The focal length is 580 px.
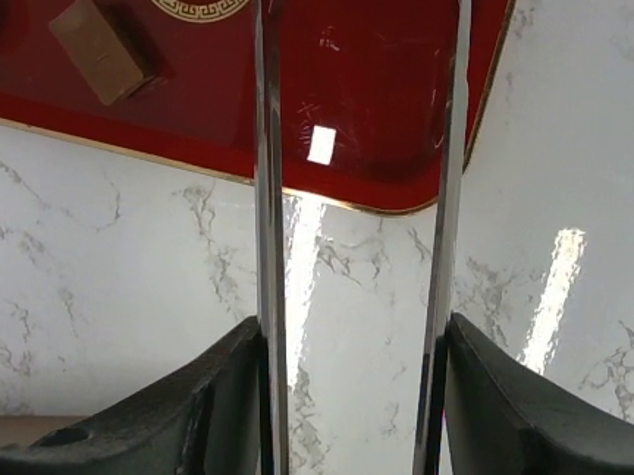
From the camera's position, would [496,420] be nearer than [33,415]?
Yes

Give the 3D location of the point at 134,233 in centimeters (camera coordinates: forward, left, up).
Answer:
(26.7, 8.2, 0.2)

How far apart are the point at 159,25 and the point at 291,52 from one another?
5.4 cm

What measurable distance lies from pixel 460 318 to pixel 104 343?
20.7 centimetres

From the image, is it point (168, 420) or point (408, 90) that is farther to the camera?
point (408, 90)

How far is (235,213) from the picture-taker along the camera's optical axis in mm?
256

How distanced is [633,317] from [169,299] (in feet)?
0.683

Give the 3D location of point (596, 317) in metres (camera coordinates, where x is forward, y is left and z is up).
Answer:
(0.240, -0.121, -0.035)

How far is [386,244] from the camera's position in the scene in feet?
0.813

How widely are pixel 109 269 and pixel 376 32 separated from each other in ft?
0.525

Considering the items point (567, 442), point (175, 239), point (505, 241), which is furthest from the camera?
point (175, 239)

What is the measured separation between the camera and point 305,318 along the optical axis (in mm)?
264

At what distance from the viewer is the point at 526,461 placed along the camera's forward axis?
0.230ft

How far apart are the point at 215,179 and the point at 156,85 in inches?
1.75

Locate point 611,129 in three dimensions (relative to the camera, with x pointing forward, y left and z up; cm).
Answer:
(21.9, -11.6, 4.3)

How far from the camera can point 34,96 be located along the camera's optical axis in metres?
0.254

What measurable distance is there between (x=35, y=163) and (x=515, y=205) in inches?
8.28

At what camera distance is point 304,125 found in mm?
237

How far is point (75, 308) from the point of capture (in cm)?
28.3

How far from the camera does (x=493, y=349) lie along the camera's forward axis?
112mm

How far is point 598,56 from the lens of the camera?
0.698 feet

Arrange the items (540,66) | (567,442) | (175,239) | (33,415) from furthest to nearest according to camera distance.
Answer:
1. (33,415)
2. (175,239)
3. (540,66)
4. (567,442)
